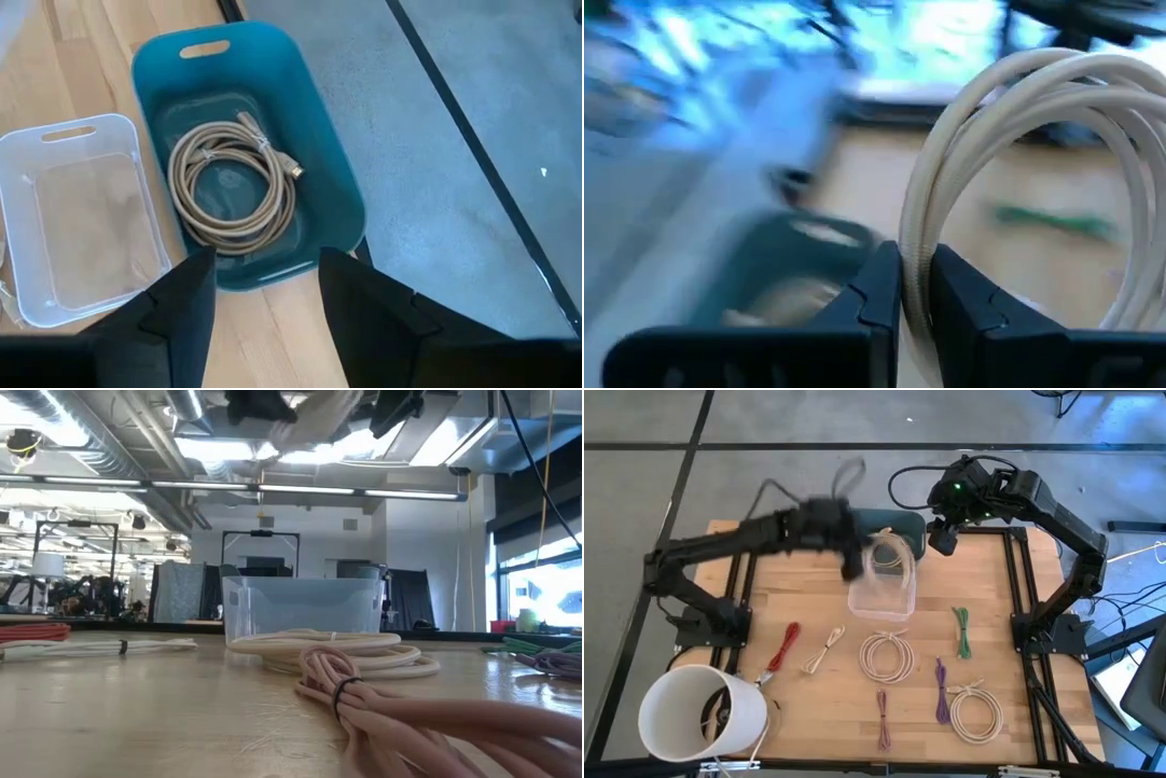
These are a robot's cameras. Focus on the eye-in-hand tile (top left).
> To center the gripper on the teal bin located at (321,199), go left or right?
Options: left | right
right
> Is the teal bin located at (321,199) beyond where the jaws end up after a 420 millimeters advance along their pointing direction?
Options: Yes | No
No
